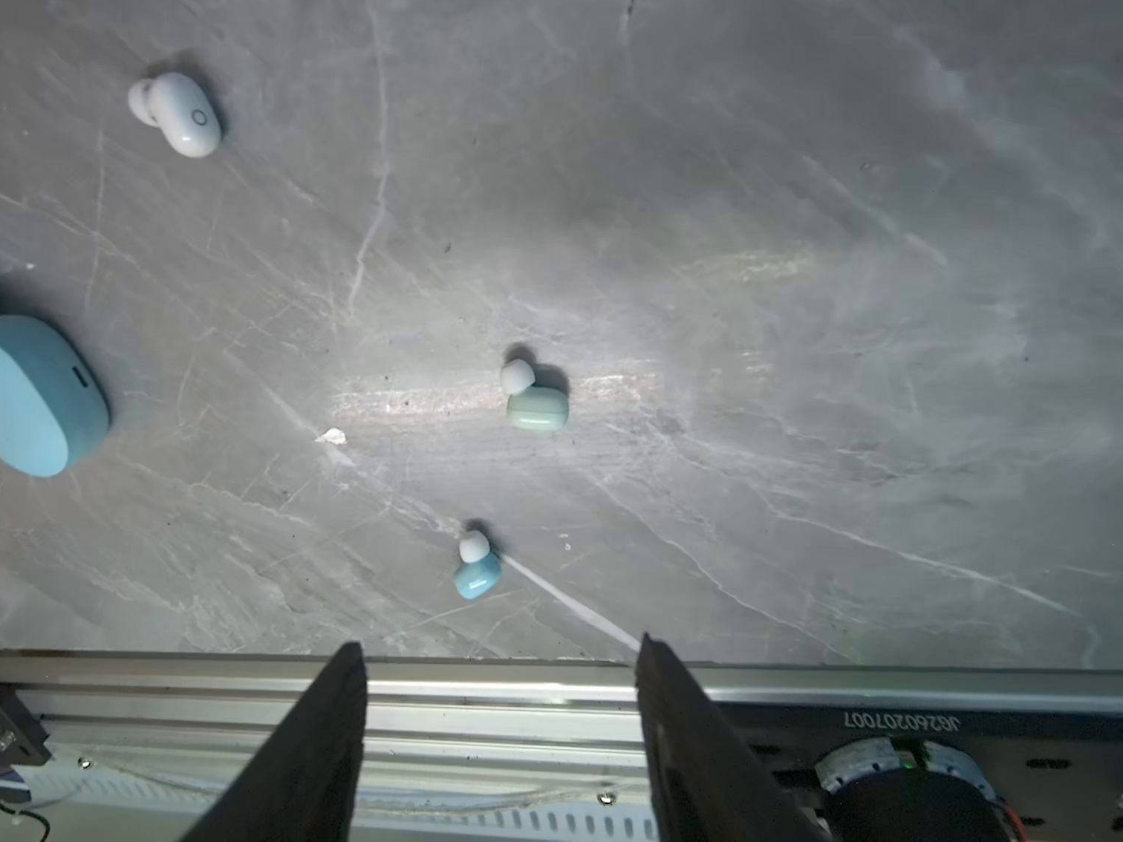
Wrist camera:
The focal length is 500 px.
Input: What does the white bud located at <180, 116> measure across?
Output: 0.6 inches
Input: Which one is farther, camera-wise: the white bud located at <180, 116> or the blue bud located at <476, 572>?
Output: The blue bud is farther.
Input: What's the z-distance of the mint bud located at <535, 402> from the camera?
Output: Roughly 6.7 inches from the viewpoint.
